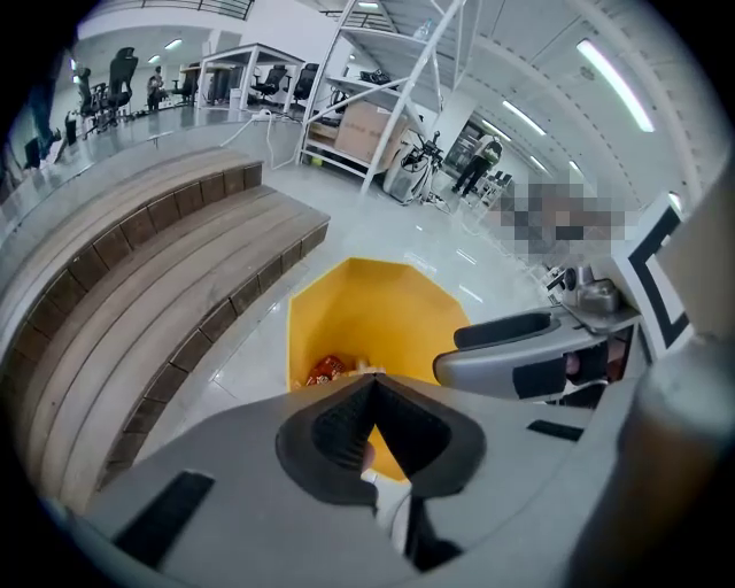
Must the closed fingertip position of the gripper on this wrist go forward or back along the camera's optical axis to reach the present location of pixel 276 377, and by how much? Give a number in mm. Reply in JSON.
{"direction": "forward", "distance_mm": 222}

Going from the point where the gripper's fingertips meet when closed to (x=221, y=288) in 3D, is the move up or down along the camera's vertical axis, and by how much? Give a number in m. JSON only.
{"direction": "up", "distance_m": 0.057}

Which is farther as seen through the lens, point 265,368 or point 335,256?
point 335,256

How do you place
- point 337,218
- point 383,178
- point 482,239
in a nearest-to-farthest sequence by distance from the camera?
point 337,218
point 383,178
point 482,239

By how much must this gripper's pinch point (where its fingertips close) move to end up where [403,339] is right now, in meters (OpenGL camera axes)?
(0.057, -0.038, -0.204)

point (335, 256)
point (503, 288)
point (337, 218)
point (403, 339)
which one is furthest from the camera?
point (503, 288)

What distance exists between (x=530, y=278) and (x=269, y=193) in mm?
2669

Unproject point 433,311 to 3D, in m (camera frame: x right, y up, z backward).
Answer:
(0.101, -0.033, -0.260)

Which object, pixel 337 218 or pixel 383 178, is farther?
pixel 383 178

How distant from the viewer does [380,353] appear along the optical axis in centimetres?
36.0

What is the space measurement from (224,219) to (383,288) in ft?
1.673

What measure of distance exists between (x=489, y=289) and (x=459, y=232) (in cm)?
67.1

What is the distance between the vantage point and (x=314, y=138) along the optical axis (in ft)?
3.222

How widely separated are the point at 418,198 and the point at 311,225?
1.213 meters

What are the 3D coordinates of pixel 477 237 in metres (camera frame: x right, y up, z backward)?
(1.112, 0.553, -1.575)

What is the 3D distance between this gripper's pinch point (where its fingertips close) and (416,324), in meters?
0.192

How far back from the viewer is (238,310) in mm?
353

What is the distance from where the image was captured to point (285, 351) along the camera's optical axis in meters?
0.374

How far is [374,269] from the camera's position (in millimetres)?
226

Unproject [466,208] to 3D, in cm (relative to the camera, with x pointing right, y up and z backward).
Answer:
(154.0, 130.1, -237.2)

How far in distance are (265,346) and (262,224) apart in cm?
34.5

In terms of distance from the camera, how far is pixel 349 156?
98.4 cm

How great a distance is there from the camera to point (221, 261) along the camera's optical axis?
329 millimetres

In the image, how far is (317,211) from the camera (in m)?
0.580

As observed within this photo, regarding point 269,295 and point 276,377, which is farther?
point 269,295

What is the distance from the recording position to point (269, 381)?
1.053ft

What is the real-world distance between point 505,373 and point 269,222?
596 millimetres
